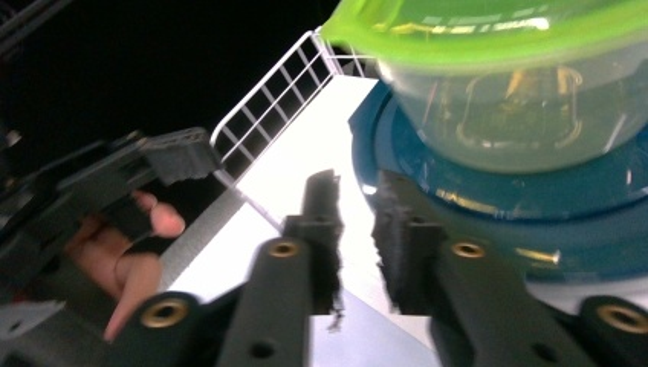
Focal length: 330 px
Estimate how far the surface at x=355, y=207 lies from the surface at x=42, y=217 in the physical scene.
about 17.0 cm

Find the distance between the surface at x=42, y=217 and the camera.
about 15.0 cm

From this vantage point, how far off is the surface at x=355, y=207?
about 22.9 cm

Tell me how far into the scene the surface at x=411, y=263 sits, measured from the camera.
about 7.9 cm

How far away does the surface at x=411, y=347 sit from the point where this was shot?
about 33.9 cm

Could you estimate how far the surface at x=234, y=182 is from the camera?
about 30.0 cm

